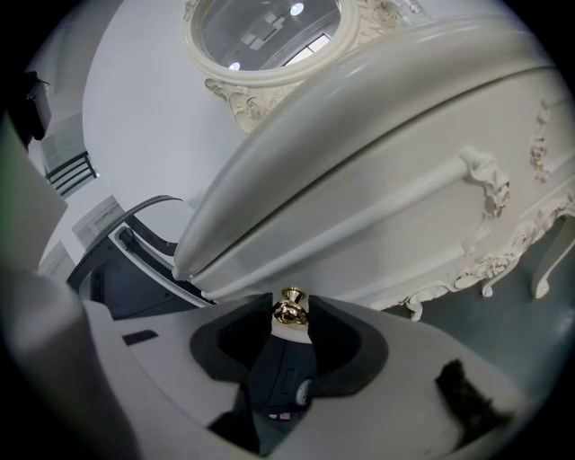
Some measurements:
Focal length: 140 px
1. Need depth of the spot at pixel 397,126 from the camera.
4 cm
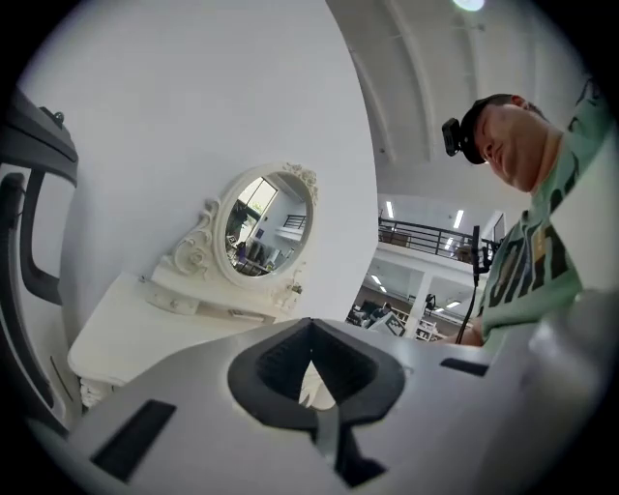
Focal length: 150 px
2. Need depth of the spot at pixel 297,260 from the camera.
86 cm
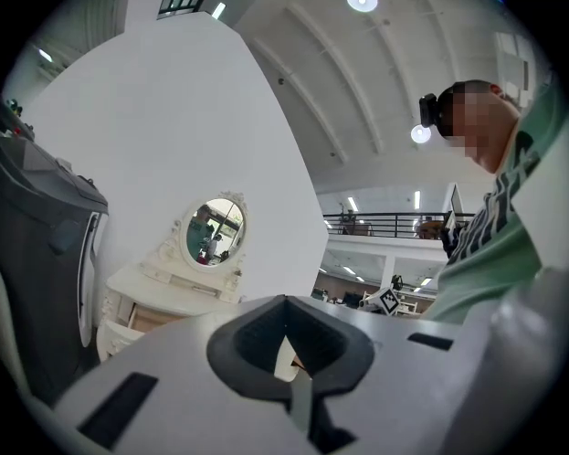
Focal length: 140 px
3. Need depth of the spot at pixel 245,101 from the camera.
113 cm
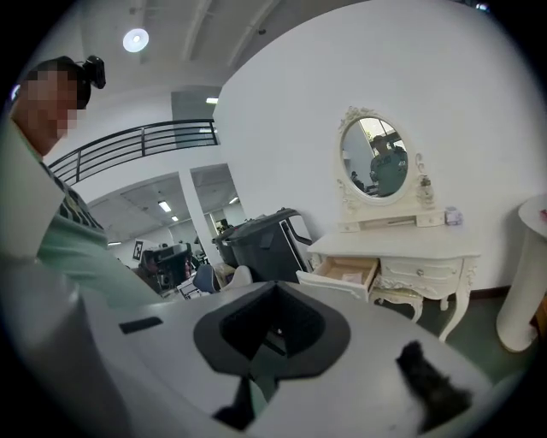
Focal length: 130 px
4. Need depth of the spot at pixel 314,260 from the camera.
90 cm
